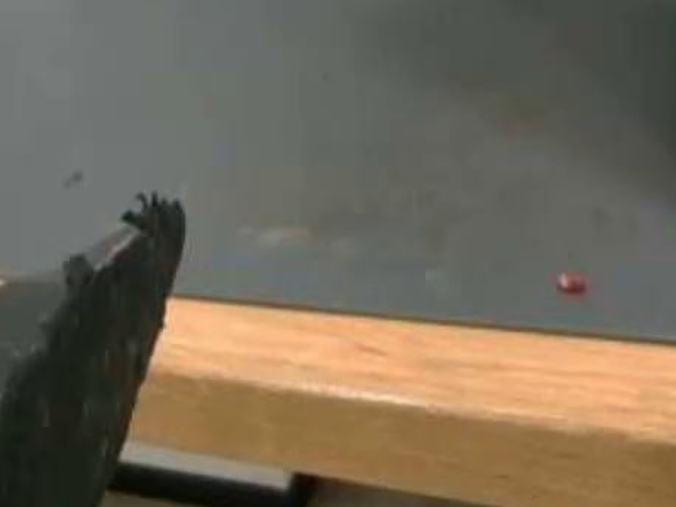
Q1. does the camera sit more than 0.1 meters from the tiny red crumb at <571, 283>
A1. Yep

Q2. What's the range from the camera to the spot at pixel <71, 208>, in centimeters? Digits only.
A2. 31.8

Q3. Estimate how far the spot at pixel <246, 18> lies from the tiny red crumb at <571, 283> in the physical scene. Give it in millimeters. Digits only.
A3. 317

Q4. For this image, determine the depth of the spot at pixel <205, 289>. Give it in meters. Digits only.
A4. 0.263

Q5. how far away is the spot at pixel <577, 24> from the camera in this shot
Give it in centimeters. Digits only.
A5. 41.3

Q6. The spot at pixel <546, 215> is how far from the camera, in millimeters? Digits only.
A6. 266

